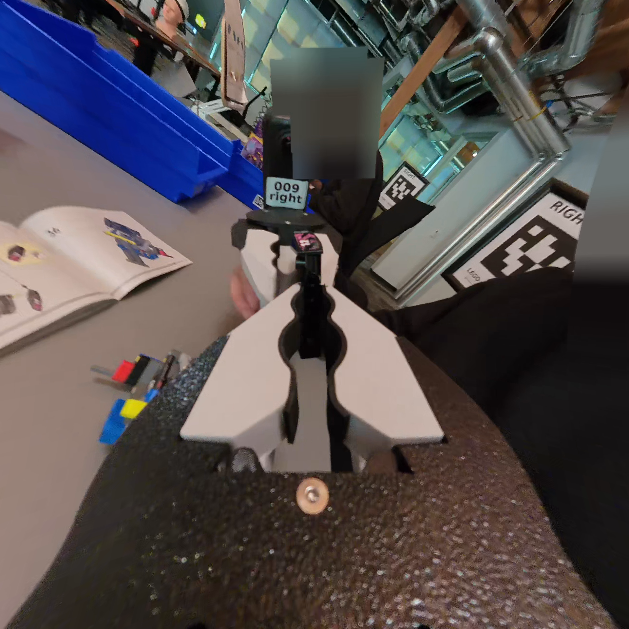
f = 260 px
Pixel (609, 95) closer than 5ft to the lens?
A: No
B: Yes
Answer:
A
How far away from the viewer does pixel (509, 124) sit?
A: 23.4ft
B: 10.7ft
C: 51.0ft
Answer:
B
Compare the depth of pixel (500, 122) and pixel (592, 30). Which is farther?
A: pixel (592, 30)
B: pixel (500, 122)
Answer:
B
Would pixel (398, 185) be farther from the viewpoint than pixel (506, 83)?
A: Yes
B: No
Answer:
B
